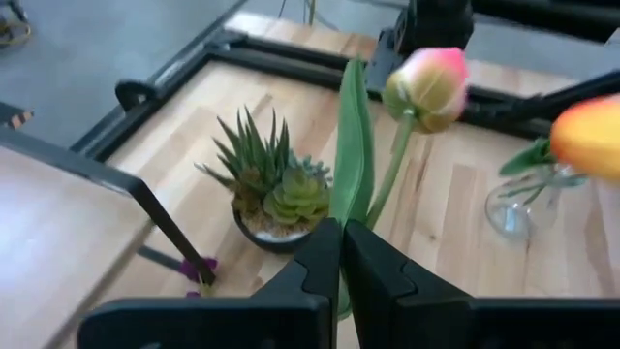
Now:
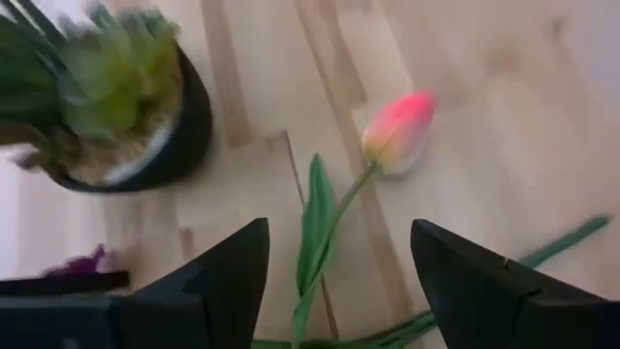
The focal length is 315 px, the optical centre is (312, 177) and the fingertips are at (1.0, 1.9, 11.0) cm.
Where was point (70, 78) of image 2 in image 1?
[281, 187]
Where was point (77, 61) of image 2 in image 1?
[288, 182]
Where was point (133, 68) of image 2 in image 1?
[310, 201]
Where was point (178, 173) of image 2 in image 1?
[283, 251]
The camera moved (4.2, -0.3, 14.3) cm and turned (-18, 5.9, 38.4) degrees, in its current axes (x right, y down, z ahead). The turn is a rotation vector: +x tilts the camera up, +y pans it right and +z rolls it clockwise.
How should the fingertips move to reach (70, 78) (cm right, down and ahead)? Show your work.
Same point in image 1: (281, 187)
Lens distortion: small
With the camera's turn undone = (281, 187) rotated by (18, -5.9, -38.4) degrees = (229, 122)
Parallax in x = 229 - 70 = 159 px
Pixels from centre = 229 - 312 = -83 px
Depth = (focal length × move right - pixels from centre × move ahead) / parallax = (315 × 4.2 - (-83) × 14.3) / 159 = (1323 - (-1186.9)) / 159 = 2509.9 / 159 = 15.8 cm
Right of the camera ≈ -12.4 cm
Down from the camera ≈ -5.1 cm
From the fingertips = (right, down, depth) - fingertips = (-12.4, -5.1, 15.8) - (1.0, 1.9, 11.0) = (-13.4, -7.0, 4.8) cm
Is that point where the fingertips would close? no
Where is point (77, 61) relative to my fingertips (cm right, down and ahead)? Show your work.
Same point in image 1: (288, 182)
Lens distortion: small
With the camera's turn undone = (288, 182) rotated by (18, -5.9, -38.4) degrees = (231, 113)
Parallax in x = 231 - 77 = 154 px
Pixels from centre = 231 - 312 = -81 px
Depth = (focal length × move right - pixels from centre × move ahead) / parallax = (315 × 4.2 - (-81) × 14.3) / 154 = (1323 - (-1158.3)) / 154 = 2481.3 / 154 = 16.1 cm
Right of the camera ≈ -12.2 cm
Down from the camera ≈ -6.0 cm
From the fingertips = (right, down, depth) - fingertips = (-12.2, -6.0, 16.1) - (1.0, 1.9, 11.0) = (-13.2, -7.9, 5.1) cm
Is that point where the fingertips would close? no
